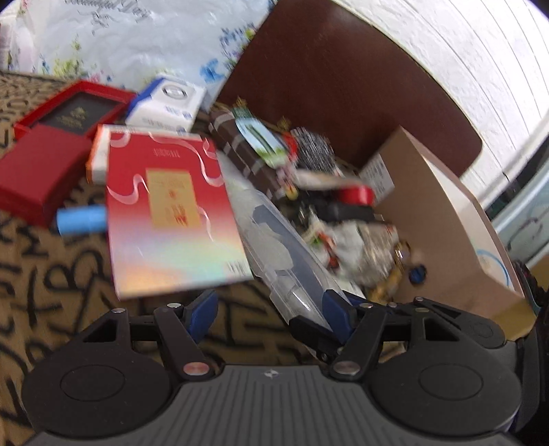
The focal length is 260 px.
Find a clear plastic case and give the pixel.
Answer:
(278, 247)

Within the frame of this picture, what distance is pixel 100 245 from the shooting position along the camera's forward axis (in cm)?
15.7

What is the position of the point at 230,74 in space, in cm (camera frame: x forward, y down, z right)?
(31.0, -22.5, -5.8)

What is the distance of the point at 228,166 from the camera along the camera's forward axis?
0.910ft

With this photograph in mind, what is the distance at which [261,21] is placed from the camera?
0.252 metres

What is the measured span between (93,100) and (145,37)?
0.119m

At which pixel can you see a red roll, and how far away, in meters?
(357, 194), 0.265 meters

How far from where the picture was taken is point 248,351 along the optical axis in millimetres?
166

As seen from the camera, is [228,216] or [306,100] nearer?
[228,216]

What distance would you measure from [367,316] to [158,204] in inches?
5.96

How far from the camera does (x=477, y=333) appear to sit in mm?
117

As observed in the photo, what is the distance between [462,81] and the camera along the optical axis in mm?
319

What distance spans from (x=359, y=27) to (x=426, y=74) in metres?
0.136

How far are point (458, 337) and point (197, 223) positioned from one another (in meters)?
0.172

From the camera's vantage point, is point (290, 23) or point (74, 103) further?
point (290, 23)

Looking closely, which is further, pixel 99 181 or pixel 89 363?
pixel 99 181

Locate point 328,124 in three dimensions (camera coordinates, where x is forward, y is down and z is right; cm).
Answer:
(37.4, -17.2, 9.2)

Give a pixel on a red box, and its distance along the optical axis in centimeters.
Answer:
(171, 213), 17.3 centimeters

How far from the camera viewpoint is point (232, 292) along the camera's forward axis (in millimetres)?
191

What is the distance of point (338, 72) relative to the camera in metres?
0.309

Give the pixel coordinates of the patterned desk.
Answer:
(41, 260)
